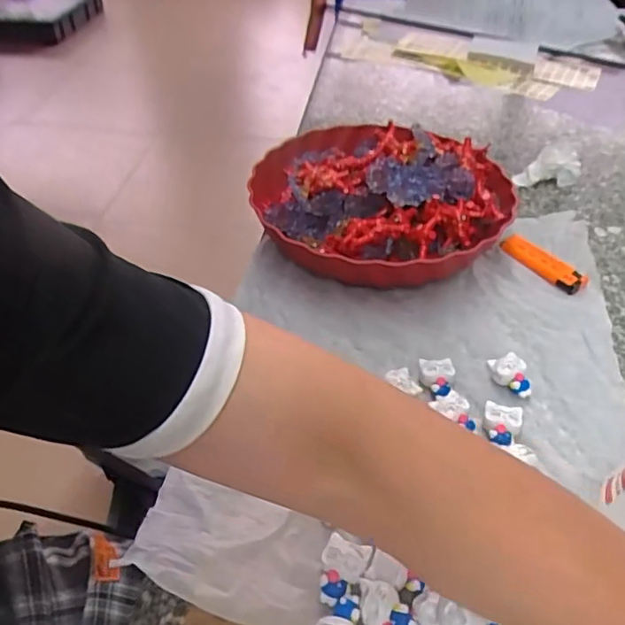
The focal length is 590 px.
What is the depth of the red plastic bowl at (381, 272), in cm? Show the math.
Edge pixels: (252, 169), (498, 241)
Actual size ~ 24.2 cm
Apparent size = sqrt((498 - 252)**2 + (241 - 169)**2) = 256 px
Depth = focal length * actual size / apparent size = 590 * 24.2 / 256 = 55.8 cm
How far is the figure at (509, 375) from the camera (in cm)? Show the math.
Edge pixels: (509, 352), (524, 399)
Actual size ~ 3.6 cm
Apparent size = sqrt((524 - 509)**2 + (399 - 352)**2) = 49 px
Depth = focal length * actual size / apparent size = 590 * 3.6 / 49 = 43.3 cm
